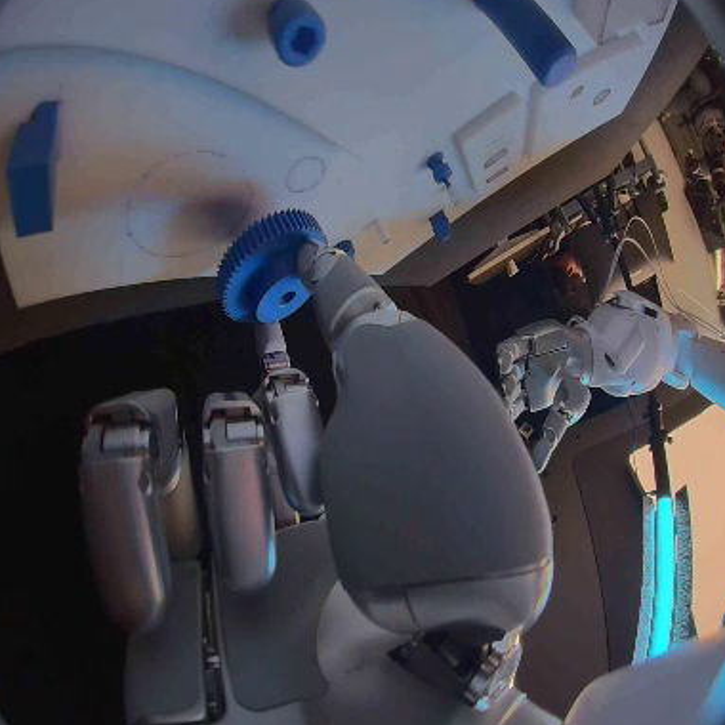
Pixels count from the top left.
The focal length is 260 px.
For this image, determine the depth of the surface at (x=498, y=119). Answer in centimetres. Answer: Approx. 13.3 centimetres.
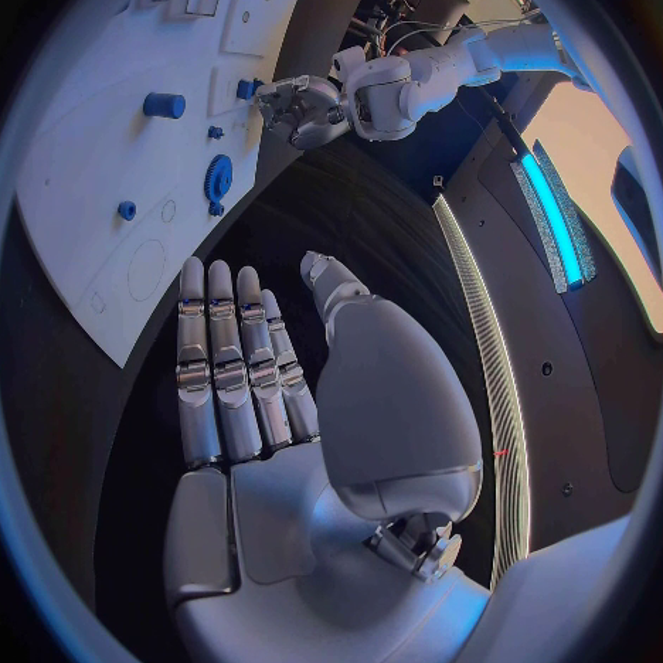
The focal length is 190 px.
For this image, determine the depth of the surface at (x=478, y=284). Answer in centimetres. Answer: Approx. 151.3 centimetres.
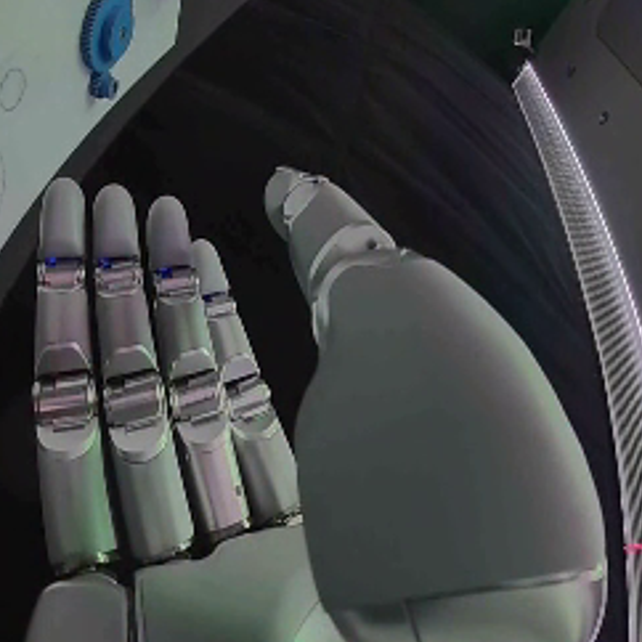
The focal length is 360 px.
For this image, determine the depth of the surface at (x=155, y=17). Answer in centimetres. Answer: Approx. 29.5 centimetres.
